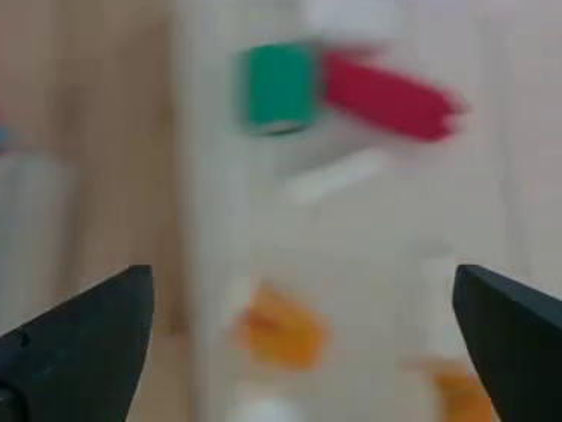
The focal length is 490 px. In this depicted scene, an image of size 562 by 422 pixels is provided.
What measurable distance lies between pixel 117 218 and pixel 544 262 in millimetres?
321

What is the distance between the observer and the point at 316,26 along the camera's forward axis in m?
0.35

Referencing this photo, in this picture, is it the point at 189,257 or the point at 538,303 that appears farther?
the point at 189,257

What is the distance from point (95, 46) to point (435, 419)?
0.37 m

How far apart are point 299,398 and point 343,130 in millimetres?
198

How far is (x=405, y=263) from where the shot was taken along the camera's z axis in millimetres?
380

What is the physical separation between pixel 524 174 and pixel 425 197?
0.271ft

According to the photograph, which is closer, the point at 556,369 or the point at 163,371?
the point at 556,369

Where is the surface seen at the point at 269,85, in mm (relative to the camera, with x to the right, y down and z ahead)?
(-8, -82, 323)

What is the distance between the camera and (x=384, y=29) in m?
0.37

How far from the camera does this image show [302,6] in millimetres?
351

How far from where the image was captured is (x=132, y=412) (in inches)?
12.72

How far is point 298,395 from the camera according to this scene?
348 mm

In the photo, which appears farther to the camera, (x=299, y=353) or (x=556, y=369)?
(x=299, y=353)

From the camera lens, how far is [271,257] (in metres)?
0.35

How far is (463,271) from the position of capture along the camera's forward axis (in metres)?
0.11

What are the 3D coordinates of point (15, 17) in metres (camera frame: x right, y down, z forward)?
(-0.179, -0.131, 0.326)

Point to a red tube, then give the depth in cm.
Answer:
(387, 96), 35.7 cm
